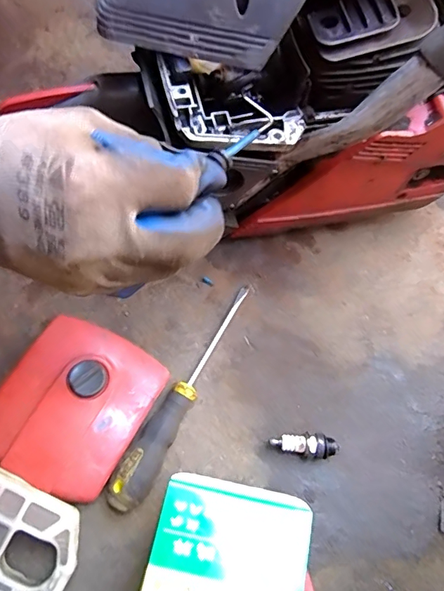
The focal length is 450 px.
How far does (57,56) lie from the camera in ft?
1.46

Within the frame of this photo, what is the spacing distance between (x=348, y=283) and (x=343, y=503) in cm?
16.9

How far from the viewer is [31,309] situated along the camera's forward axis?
14.31 inches

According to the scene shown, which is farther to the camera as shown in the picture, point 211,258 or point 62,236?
point 211,258

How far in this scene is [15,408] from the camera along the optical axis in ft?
1.06

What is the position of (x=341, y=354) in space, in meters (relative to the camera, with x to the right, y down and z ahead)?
(0.095, 0.047, 0.361)

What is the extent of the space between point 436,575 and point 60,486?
0.864ft

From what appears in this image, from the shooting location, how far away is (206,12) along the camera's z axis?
21.9 cm

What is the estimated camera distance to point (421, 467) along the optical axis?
0.33 m

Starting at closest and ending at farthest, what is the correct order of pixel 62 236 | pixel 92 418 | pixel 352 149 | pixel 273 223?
1. pixel 62 236
2. pixel 352 149
3. pixel 92 418
4. pixel 273 223

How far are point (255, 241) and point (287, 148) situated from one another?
0.12m

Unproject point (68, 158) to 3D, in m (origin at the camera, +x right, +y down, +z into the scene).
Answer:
(-0.059, -0.053, 0.174)

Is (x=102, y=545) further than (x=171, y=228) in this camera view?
Yes

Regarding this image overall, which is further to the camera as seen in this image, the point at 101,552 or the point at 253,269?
the point at 253,269

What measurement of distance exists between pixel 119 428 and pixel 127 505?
51mm

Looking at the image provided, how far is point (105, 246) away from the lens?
188 millimetres

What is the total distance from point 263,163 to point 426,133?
10.2cm

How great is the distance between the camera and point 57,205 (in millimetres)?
176

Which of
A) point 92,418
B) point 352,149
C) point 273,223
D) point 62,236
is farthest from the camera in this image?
point 273,223

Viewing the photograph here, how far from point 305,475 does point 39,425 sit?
0.639 ft

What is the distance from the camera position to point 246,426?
13.50 inches

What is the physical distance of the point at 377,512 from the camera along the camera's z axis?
1.064 feet

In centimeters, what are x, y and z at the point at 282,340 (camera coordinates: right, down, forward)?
(4.9, 3.6, 36.5)
